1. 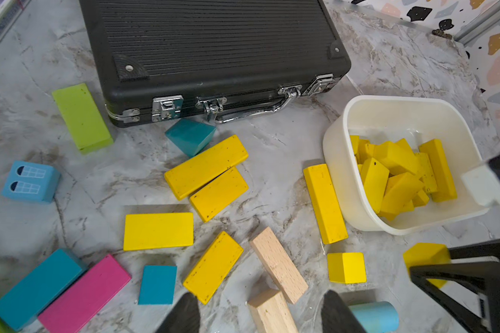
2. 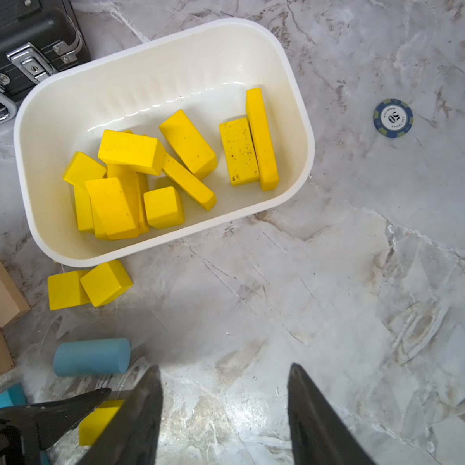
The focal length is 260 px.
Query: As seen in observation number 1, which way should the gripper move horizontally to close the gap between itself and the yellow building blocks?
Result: right
